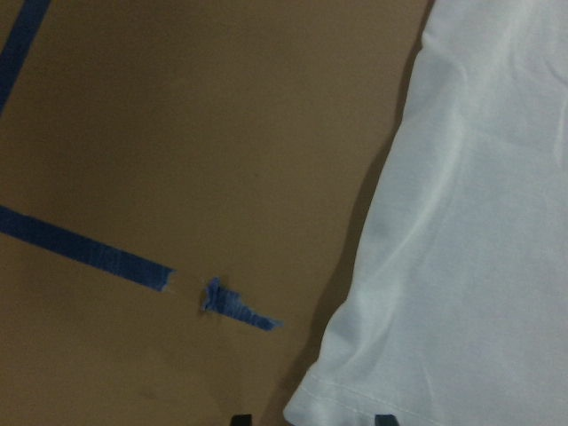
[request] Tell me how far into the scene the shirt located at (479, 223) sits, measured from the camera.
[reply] 174 mm
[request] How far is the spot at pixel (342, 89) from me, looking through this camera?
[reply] 175 mm
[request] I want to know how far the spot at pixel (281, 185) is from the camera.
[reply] 172 mm
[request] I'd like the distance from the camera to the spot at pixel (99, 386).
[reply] 164 mm
